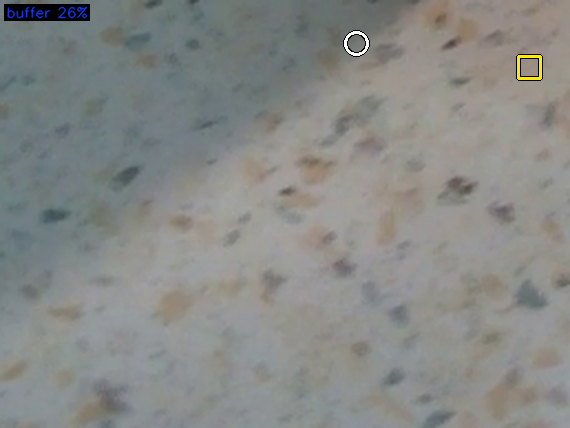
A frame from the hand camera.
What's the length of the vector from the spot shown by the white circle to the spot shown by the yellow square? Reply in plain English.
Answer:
Around 18 millimetres.
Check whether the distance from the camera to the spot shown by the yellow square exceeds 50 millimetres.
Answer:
yes
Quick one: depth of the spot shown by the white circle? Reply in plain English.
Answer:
Its depth is about 89 millimetres.
